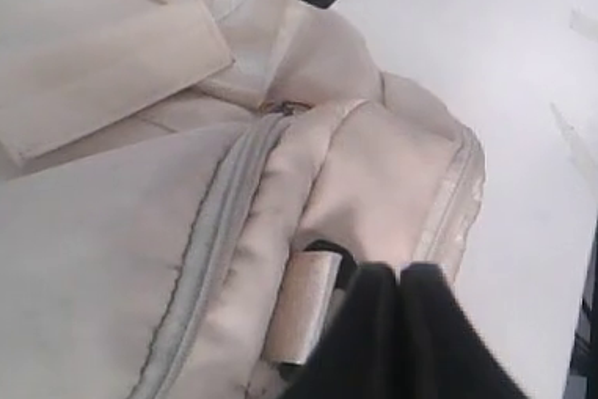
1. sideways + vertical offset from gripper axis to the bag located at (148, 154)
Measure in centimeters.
left by 8.0 centimeters / down by 3.1 centimeters
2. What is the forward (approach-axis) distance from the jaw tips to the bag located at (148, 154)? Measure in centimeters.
13.5 centimeters
